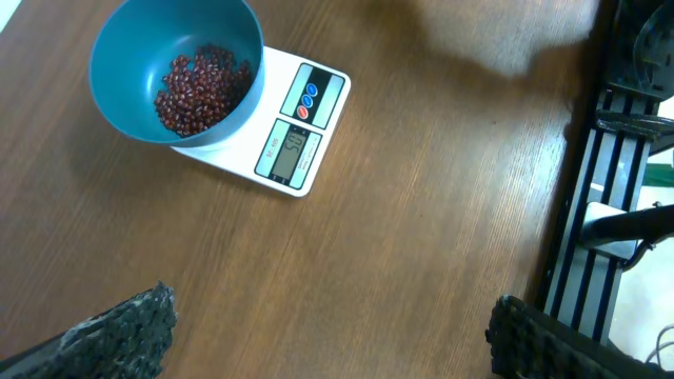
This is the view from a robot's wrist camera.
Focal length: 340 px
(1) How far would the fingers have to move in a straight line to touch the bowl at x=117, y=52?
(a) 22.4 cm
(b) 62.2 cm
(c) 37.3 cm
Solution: (c)
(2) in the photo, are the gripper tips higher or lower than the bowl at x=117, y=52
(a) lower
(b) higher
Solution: (a)
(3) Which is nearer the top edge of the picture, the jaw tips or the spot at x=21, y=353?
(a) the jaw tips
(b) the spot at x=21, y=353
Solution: (a)
